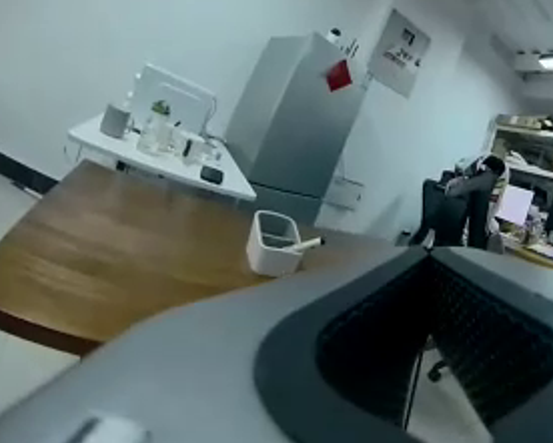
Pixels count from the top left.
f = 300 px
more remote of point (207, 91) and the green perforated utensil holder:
Green perforated utensil holder not found
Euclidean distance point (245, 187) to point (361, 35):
1.70 m
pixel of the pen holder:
(273, 241)
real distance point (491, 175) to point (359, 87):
0.96 m
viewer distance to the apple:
Not found
